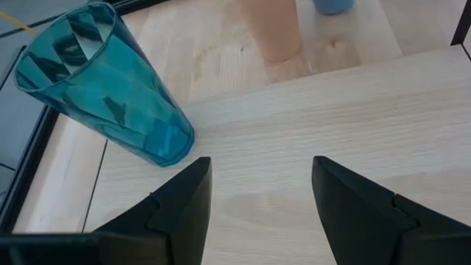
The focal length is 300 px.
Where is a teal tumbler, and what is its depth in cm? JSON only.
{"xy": [85, 71], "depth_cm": 19.8}
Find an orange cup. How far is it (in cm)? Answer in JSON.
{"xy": [271, 18], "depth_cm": 35.0}
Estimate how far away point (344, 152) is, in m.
0.269
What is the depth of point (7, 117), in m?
2.125
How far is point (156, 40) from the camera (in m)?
0.544
